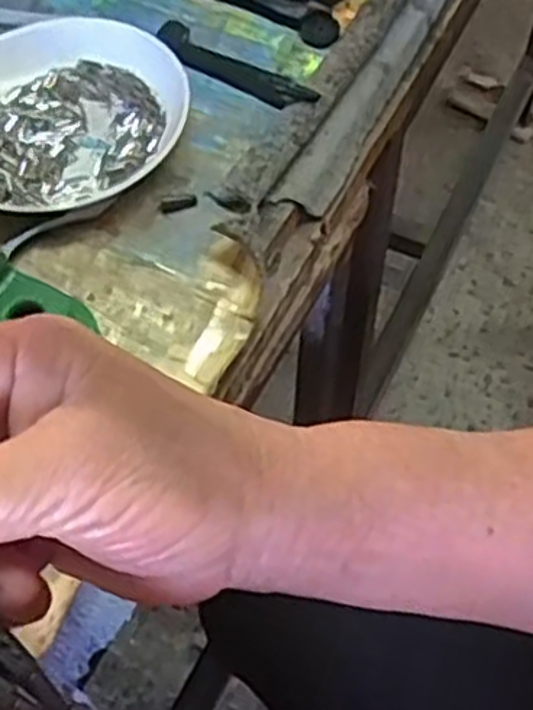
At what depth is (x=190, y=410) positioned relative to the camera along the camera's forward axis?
221 mm

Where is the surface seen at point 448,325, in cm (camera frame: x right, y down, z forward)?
(19.5, -3.3, 102.3)

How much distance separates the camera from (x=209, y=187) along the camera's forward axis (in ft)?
1.332

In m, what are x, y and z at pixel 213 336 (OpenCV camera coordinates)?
(-0.021, -0.007, 0.362)

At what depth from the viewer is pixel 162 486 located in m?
0.209

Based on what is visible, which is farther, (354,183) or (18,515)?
(354,183)

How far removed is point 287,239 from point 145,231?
0.204ft

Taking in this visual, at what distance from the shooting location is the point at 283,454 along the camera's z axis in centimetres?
23.3

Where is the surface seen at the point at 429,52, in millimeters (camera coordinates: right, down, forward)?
(83, -155, 482)

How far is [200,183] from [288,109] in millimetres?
56

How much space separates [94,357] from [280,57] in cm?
27.9

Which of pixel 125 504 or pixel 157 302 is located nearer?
pixel 125 504

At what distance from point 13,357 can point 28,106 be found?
0.251 metres

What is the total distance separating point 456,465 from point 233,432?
0.223ft

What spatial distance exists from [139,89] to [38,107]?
4.9 cm

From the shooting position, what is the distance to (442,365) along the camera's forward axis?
99.6 centimetres

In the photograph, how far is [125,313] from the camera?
37.2 cm

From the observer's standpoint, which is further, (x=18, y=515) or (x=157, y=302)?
(x=157, y=302)

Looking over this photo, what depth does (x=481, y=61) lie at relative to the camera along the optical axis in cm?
124.1

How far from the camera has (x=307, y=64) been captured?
1.466 feet

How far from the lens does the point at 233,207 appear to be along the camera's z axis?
15.63 inches

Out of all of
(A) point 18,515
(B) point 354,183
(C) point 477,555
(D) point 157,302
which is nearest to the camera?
(A) point 18,515

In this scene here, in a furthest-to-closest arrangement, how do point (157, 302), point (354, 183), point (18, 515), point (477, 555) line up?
1. point (354, 183)
2. point (157, 302)
3. point (477, 555)
4. point (18, 515)
